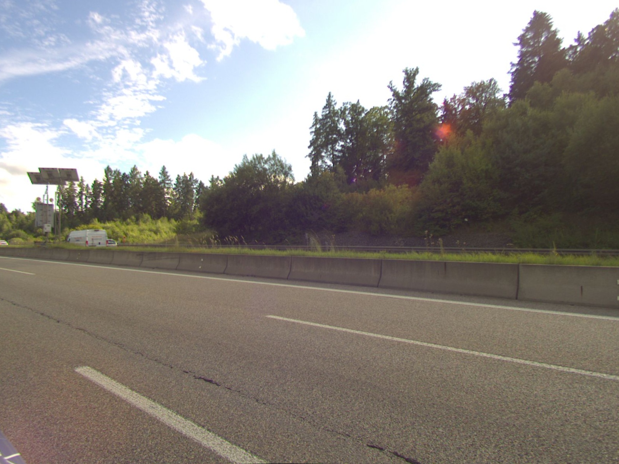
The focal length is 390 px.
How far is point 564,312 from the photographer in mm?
7503

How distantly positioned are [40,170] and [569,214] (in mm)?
41442

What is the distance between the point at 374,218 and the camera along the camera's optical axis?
37.7 metres

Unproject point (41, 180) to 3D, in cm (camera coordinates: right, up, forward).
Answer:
(-2364, 440, 3269)

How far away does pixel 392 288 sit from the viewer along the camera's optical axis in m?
10.9

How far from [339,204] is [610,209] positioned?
914 inches

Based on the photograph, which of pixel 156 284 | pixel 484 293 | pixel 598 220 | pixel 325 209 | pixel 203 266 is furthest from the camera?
pixel 325 209

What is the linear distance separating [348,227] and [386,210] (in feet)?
16.1

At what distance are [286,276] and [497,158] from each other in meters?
25.9

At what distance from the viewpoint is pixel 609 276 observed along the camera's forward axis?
8227 millimetres

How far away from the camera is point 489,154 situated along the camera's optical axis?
3491cm

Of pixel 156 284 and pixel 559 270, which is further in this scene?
pixel 156 284

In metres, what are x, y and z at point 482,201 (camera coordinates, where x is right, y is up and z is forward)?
(14.29, 2.44, 32.91)

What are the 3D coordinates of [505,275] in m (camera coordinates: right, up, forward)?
(4.60, -1.01, 9.38)

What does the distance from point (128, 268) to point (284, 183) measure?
27800 mm

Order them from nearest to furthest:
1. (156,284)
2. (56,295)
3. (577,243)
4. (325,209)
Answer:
(56,295), (156,284), (577,243), (325,209)

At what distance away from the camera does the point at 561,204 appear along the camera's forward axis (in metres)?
30.8

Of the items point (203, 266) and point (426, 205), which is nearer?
point (203, 266)

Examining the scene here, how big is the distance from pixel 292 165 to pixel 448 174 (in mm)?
19688

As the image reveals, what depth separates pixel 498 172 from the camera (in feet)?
105

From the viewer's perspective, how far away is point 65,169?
3041cm

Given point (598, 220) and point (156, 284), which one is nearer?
point (156, 284)

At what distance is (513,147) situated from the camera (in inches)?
1228
